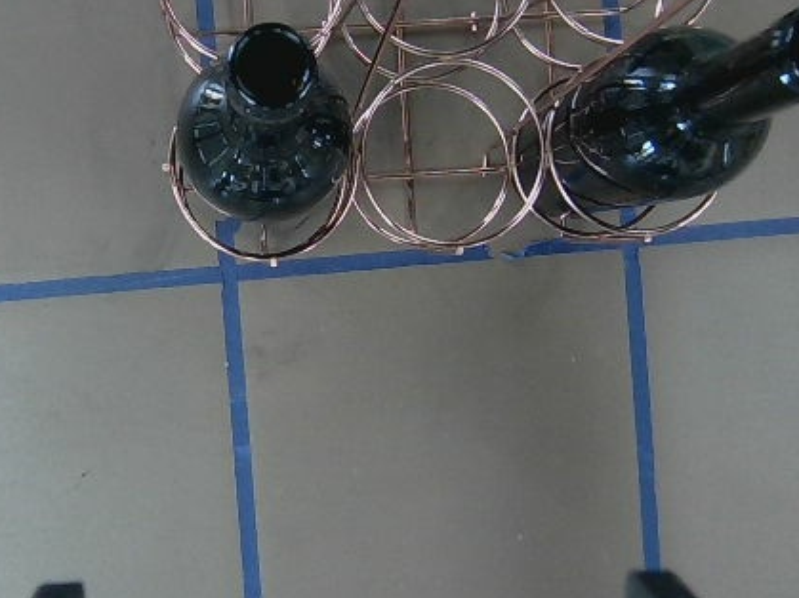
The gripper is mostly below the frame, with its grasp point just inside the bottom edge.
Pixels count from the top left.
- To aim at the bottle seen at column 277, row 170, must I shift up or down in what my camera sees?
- up
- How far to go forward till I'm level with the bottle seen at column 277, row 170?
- 0.181 metres
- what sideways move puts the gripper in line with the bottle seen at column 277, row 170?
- left 0.015 metres
